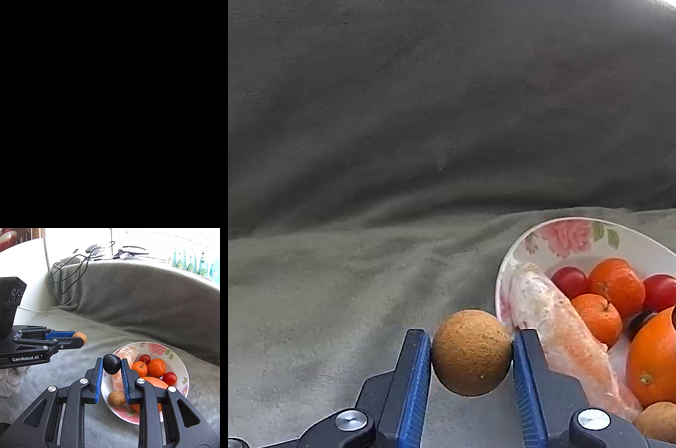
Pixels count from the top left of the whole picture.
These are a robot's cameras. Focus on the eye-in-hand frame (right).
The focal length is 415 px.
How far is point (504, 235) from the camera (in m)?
0.296
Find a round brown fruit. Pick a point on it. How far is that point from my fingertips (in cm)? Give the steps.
Where the fingertips would meet: at (471, 343), depth ≈ 13.1 cm
Round brown fruit: at (471, 352), depth ≈ 11.5 cm
Ahead = object depth - fingertip depth = 11.5 - 13.1 = -1.6 cm
Right of the fingertips ≈ 0.0 cm
Down from the fingertips ≈ -0.1 cm
Distance = √(ahead² + right² + down²) = √((-1.6)² + 0.0² + (-0.1)²) = 1.6 cm
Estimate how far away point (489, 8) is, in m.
0.223
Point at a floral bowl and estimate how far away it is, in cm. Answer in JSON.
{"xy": [587, 237], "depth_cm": 28.7}
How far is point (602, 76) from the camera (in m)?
0.288
